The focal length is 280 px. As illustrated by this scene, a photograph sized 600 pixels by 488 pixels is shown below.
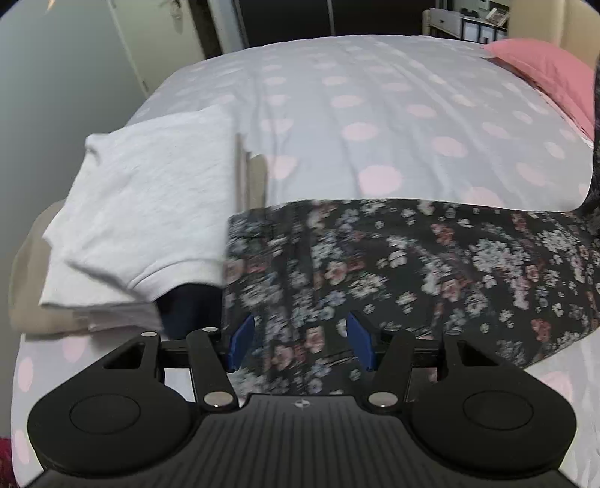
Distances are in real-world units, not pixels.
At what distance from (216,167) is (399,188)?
0.844 feet

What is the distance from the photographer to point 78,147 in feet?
3.654

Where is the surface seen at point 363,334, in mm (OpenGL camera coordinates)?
(24, -32, -105)

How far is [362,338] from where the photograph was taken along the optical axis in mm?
104

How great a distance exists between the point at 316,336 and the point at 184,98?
86.2 centimetres

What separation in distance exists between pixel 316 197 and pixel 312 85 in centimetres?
43.1

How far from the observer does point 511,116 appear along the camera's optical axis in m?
0.510

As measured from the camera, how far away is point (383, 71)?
2.182 ft

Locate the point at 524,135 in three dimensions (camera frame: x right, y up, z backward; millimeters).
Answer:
(529, 276, -463)

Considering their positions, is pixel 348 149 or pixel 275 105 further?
pixel 275 105

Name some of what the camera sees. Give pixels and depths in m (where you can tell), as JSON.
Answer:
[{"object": "dark floral garment", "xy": [393, 263]}, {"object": "bed", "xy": [375, 112], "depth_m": 0.525}]

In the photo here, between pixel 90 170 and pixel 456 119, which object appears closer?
pixel 90 170

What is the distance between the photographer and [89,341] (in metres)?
0.316

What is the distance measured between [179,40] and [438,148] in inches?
81.25

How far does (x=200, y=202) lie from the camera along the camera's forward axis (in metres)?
0.268

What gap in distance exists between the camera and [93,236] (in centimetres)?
24.0

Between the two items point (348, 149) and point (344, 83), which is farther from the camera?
point (344, 83)

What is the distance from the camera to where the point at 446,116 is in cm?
49.8
